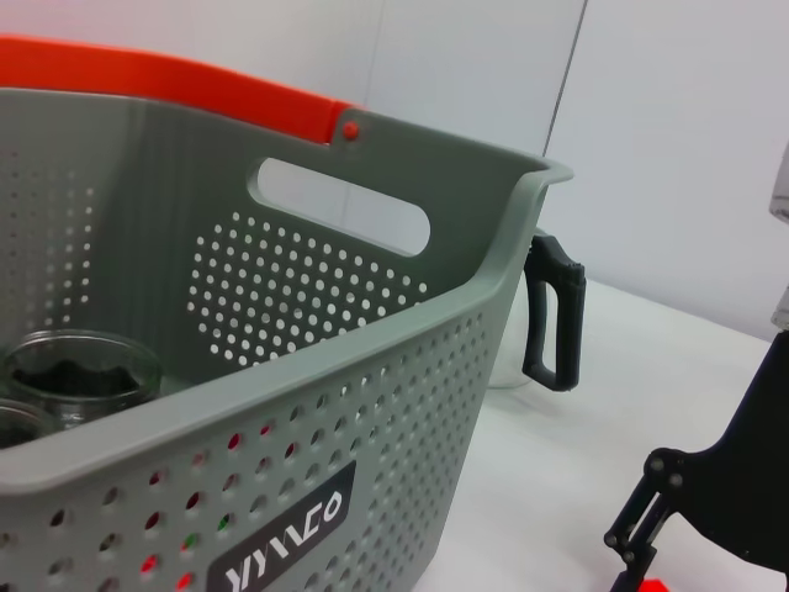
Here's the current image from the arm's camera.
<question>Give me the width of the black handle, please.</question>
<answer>3.9 cm</answer>
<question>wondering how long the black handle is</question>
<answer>10.5 cm</answer>
